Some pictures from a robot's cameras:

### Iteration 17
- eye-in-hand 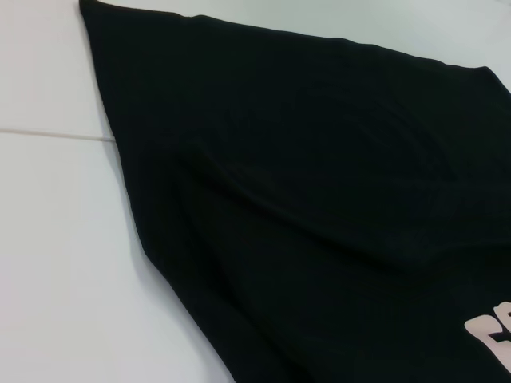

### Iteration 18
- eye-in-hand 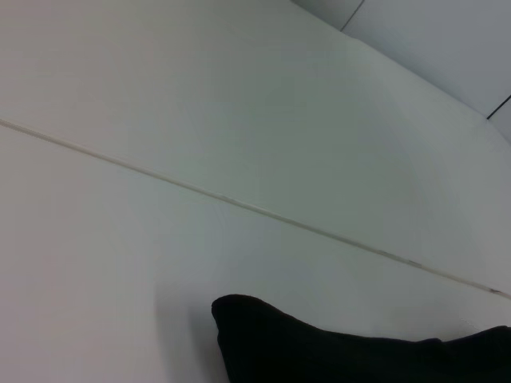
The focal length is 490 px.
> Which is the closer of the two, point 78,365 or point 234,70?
point 78,365
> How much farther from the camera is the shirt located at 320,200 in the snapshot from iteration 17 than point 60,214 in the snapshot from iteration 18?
4.5 inches
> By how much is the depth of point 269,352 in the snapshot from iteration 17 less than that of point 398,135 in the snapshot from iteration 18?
14.7 inches
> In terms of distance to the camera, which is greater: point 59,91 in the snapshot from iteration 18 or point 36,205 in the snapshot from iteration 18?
point 59,91 in the snapshot from iteration 18
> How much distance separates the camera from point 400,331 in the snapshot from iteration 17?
11.1 inches
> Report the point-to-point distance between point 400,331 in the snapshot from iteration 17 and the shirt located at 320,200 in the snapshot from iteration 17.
4.1 inches
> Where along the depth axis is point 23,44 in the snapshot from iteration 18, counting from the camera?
11.9 inches
